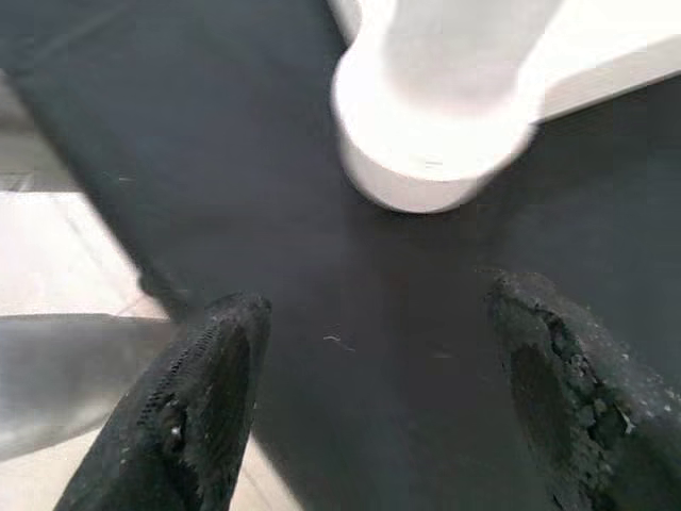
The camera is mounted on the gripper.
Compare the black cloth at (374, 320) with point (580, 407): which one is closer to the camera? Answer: Pretty sure it's point (580, 407).
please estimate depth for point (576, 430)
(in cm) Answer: Maybe 6.7 centimetres.
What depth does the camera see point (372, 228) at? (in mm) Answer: It's roughly 182 millimetres from the lens.
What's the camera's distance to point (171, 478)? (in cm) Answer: 6.2 centimetres from the camera.
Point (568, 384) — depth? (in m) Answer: I'd estimate 0.069 metres.
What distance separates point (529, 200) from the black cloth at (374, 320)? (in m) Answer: I'd say 0.082 metres.
